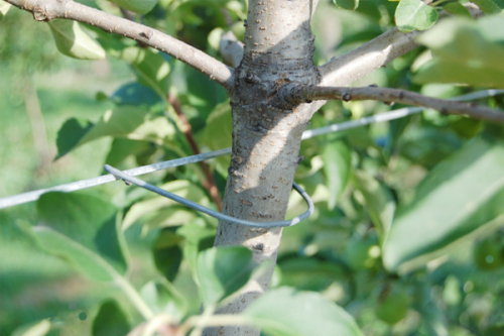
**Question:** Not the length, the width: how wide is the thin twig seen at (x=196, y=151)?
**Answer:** Approx. 4 mm.

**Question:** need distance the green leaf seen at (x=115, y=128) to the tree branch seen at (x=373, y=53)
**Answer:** Approx. 159 mm.

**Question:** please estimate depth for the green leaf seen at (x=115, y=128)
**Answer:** Approx. 343 mm.

